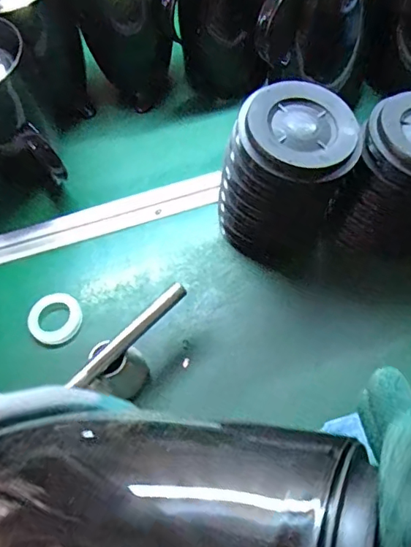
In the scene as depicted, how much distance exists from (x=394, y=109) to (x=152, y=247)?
1.023 ft

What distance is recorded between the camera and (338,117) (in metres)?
0.512

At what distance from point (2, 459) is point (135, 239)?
40.3 cm

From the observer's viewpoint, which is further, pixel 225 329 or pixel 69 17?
pixel 69 17

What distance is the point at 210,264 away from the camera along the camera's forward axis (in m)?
0.618

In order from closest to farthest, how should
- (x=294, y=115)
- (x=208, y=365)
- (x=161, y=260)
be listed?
(x=294, y=115) < (x=208, y=365) < (x=161, y=260)

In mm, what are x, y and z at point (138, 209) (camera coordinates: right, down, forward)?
(-85, -82, 661)

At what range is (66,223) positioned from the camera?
66.6 cm

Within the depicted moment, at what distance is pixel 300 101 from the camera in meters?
0.516

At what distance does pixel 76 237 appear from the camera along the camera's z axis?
654 mm

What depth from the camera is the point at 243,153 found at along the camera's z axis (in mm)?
515

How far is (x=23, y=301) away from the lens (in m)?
0.612

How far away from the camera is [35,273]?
0.631m

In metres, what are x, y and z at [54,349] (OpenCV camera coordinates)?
(-0.168, 0.085, 0.592)

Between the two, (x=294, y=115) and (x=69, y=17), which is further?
(x=69, y=17)

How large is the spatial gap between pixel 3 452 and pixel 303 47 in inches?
22.49

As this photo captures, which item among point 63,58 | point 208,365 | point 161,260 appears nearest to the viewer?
point 208,365

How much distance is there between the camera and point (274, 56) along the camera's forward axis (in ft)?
2.089

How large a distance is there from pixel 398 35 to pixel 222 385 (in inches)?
19.52

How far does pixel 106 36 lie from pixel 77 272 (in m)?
0.331

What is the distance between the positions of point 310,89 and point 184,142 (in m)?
0.267

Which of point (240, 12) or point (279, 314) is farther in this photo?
point (240, 12)

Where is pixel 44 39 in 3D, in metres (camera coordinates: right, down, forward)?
(-0.206, -0.300, 0.659)
